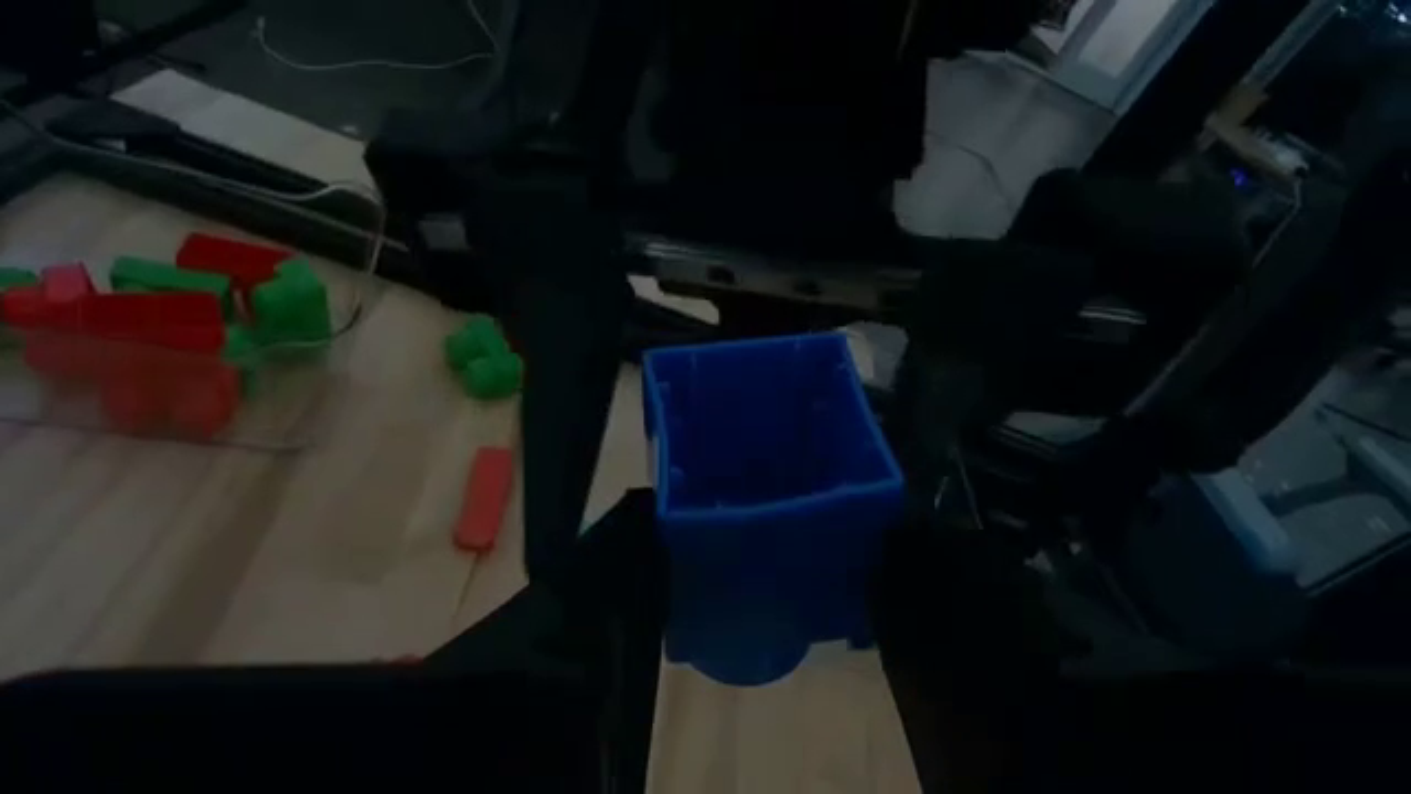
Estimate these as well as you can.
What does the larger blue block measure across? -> approx. 31 millimetres
